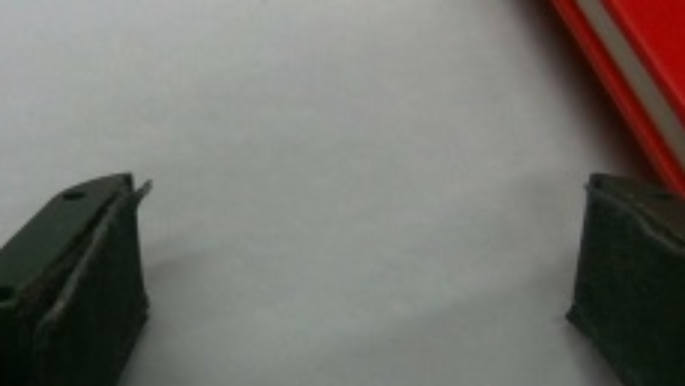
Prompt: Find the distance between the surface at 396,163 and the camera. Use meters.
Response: 0.121 m

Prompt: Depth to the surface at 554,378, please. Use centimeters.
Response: 10.6 cm

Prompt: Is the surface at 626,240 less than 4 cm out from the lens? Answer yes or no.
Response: no

